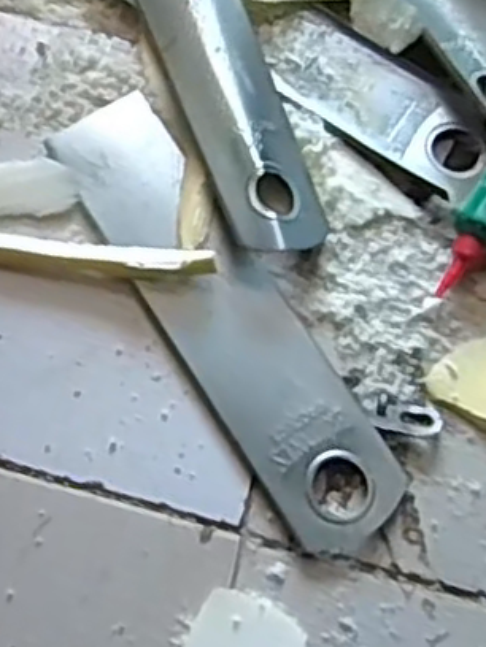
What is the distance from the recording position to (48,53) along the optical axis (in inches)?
25.52

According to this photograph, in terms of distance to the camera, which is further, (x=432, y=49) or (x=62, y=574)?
(x=432, y=49)

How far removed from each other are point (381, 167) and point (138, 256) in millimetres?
177

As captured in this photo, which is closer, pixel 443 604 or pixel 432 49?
pixel 443 604

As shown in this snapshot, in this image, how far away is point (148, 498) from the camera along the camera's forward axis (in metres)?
0.597

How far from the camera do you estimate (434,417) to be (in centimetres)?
62.0

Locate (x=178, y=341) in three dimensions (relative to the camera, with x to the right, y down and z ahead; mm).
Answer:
(-40, 10, 612)

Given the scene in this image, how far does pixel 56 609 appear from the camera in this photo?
1.901 feet

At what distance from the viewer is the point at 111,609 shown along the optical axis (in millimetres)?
582

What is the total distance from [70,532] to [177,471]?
7.0cm

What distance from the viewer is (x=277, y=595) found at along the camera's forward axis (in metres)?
0.592

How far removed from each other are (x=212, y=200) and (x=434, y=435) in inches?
7.72

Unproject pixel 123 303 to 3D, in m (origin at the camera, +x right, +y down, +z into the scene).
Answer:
(-0.075, -0.013, 0.616)

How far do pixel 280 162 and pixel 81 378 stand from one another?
0.182 m

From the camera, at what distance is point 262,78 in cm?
64.3

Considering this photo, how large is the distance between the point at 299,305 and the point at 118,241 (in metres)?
0.120

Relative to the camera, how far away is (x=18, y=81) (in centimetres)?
64.3

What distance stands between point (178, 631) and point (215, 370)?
14.6 cm

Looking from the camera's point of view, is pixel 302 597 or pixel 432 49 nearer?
pixel 302 597

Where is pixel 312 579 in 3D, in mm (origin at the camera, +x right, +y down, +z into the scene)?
(38, 144, 597)

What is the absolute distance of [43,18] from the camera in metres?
0.657
